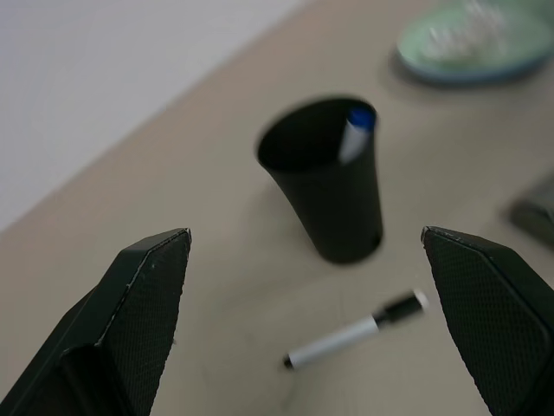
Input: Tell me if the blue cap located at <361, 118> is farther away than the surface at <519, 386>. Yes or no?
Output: yes
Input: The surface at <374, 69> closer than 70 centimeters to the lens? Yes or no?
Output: yes
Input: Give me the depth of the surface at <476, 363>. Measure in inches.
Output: 3.0
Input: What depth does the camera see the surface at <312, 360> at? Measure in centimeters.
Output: 23.3
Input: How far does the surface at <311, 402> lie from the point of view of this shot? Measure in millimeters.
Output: 217
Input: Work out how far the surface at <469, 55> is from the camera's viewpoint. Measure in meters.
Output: 0.374
